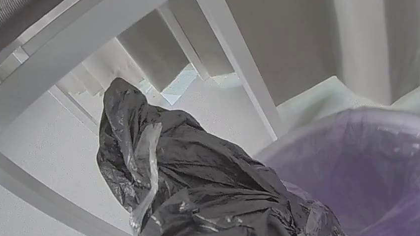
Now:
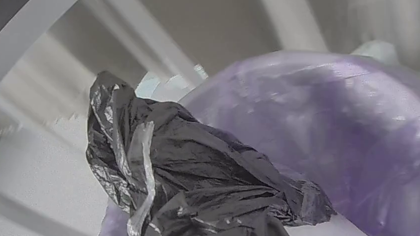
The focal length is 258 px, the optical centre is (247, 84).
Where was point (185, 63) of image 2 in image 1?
[254, 76]
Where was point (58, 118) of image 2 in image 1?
[82, 90]
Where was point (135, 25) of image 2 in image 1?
[221, 34]
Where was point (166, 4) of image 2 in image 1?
[243, 12]
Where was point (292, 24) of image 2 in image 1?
[362, 57]
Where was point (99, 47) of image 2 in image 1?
[147, 33]
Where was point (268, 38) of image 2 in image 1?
[329, 61]
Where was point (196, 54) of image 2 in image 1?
[259, 65]
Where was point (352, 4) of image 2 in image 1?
out of view
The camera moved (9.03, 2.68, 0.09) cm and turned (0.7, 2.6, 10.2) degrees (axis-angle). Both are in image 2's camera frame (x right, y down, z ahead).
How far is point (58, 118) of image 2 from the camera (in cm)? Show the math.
Match in image 1: (82, 90)
Lens distortion: too large to triangulate
Depth by eye ≈ 104.5 cm
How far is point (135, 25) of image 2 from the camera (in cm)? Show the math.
Match in image 1: (221, 34)
Lens distortion: too large to triangulate
Depth by eye ≈ 32.1 cm
